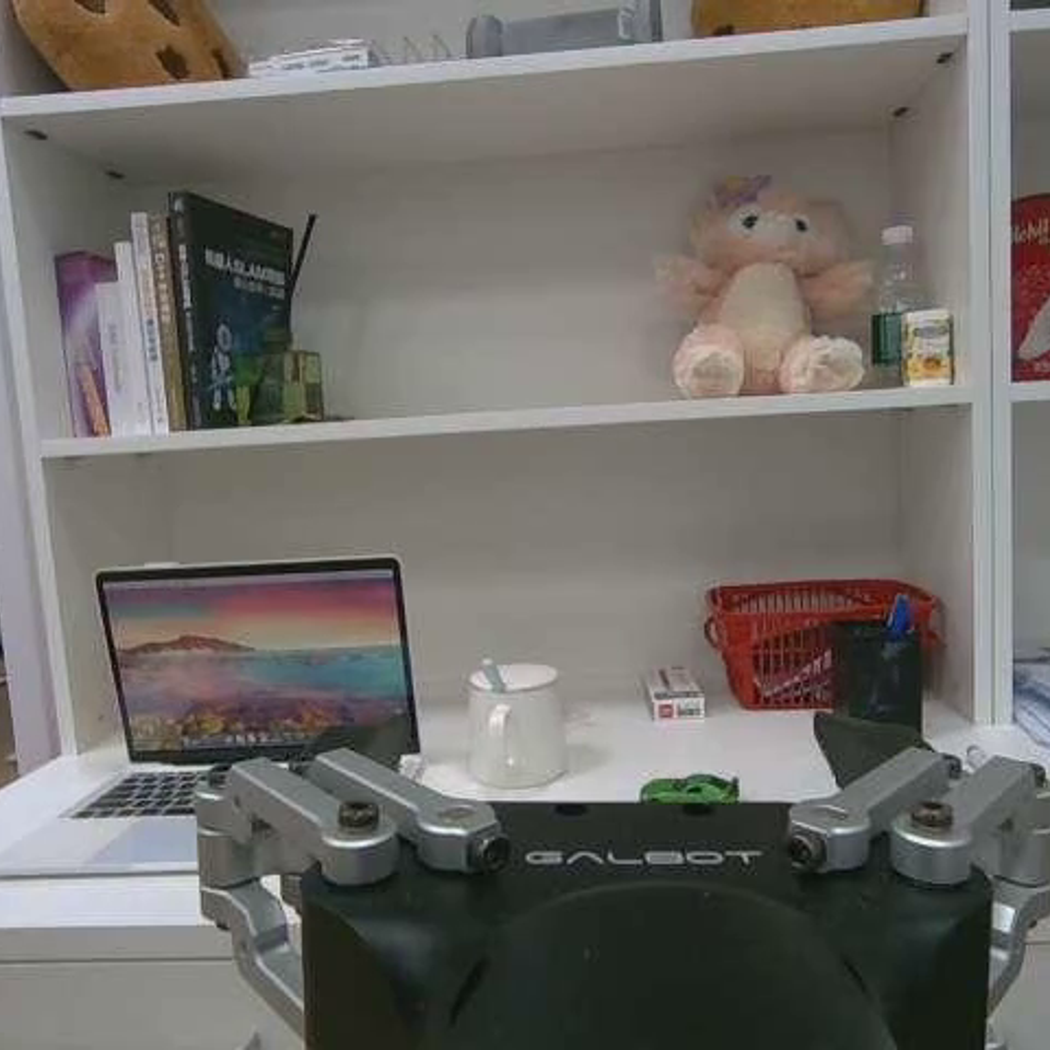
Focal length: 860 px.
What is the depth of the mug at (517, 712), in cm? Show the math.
Real size ≈ 11.1 cm
Edge pixels: (517, 666), (517, 786)
Size in the image = 786 - 666 = 120 px
Depth = focal length · real size / size in the image = 860 · 11.1 / 120 = 79.5 cm
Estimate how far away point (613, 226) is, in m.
1.07
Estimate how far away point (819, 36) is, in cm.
80.7
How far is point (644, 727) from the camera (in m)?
0.93
